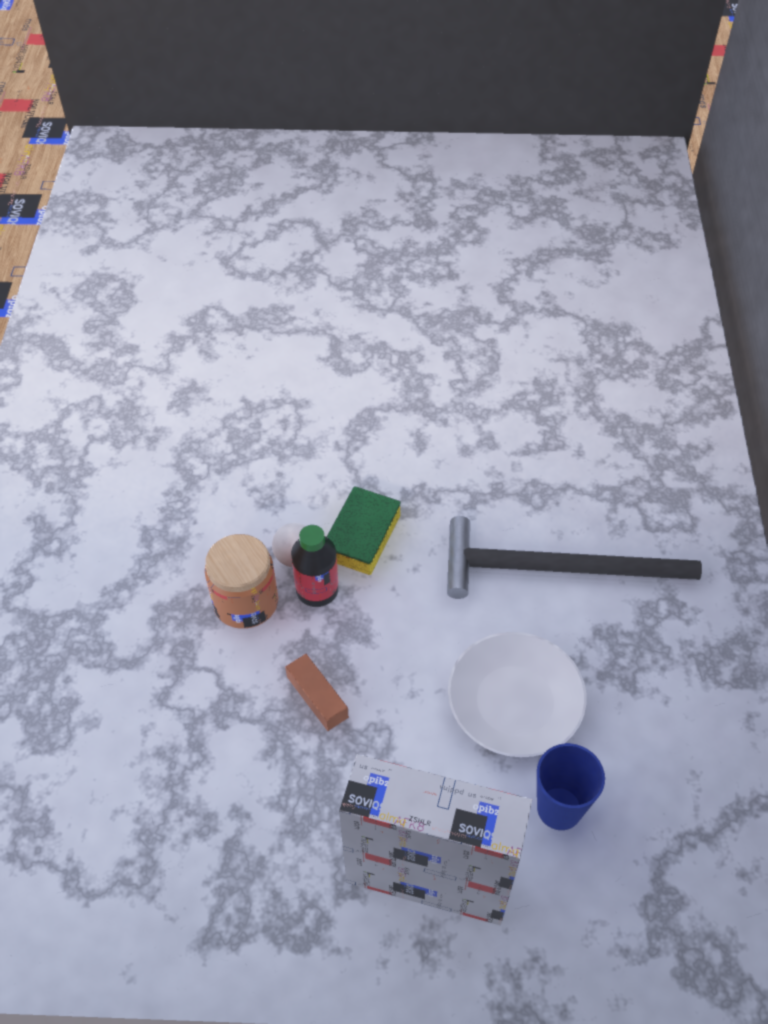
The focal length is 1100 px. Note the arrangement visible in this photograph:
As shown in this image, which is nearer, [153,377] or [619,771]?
[619,771]

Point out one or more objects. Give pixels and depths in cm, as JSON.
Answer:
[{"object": "block", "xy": [317, 692], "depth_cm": 128.1}, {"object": "sponge", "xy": [363, 529], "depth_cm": 141.2}]

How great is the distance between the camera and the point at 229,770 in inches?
49.46

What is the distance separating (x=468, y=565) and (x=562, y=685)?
19.5 centimetres

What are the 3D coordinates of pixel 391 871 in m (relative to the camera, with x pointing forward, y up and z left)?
(1.109, -0.362, -0.008)

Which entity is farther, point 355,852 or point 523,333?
point 523,333

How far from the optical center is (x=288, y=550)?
1376mm

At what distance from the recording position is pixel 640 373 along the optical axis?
161.3cm

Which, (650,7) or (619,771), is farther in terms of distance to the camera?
(650,7)

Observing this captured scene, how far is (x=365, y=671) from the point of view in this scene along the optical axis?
1329 mm

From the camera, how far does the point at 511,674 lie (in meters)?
1.32

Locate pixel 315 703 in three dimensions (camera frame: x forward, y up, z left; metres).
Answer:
(1.272, -0.221, 0.079)

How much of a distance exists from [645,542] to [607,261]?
54.1cm

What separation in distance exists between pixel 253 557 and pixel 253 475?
22.4 centimetres

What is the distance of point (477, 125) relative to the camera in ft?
6.36

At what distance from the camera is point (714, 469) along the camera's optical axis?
150.8cm

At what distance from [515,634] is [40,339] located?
855mm

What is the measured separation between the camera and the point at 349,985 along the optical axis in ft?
3.68
